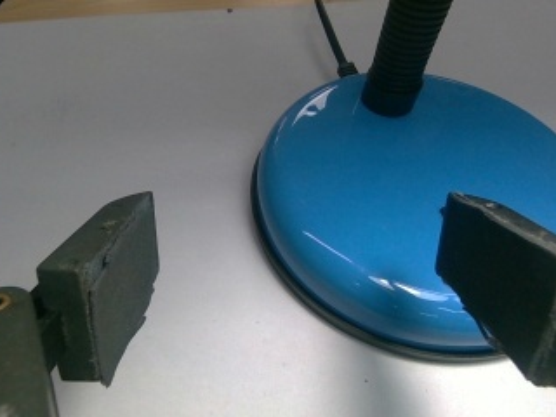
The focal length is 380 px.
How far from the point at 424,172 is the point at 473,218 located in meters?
0.07

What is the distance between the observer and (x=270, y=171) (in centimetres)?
15.3

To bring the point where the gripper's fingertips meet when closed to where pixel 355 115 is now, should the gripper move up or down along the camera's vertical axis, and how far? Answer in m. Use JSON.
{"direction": "up", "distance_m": 0.044}

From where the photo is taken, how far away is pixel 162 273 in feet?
0.48

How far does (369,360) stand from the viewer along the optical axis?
13.1 cm

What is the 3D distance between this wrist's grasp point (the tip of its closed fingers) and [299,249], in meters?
0.03

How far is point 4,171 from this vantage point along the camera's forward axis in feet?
0.58

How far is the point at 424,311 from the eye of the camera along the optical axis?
4.83 inches

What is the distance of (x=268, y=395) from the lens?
0.12 metres

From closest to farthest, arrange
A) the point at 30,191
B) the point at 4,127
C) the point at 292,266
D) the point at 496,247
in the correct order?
the point at 496,247, the point at 292,266, the point at 30,191, the point at 4,127

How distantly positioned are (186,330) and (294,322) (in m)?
0.04

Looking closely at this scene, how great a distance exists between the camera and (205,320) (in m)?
0.14

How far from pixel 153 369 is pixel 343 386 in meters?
0.06

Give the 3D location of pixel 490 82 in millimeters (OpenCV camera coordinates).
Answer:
(130, -77, 236)

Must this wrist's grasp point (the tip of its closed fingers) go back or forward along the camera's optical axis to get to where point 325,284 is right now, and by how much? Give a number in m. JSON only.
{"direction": "forward", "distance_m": 0.020}

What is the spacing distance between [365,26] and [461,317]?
22.3cm

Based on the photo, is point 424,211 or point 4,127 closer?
point 424,211

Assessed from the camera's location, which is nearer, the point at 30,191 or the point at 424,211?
the point at 424,211

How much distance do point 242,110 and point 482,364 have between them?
16.2cm

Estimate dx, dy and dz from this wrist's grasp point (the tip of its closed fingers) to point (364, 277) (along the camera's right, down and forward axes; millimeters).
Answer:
(24, 21, 15)

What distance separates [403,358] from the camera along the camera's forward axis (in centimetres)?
13.2

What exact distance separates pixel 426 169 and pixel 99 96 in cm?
18.2

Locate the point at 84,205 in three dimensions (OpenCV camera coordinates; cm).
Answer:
(-8.8, -0.1, 16.6)

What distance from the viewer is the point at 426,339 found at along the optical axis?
0.412 ft

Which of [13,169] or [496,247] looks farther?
[13,169]

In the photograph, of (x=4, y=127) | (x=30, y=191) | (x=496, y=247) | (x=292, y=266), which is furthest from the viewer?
(x=4, y=127)

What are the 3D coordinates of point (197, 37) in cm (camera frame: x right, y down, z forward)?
(-5.7, -11.9, 25.9)
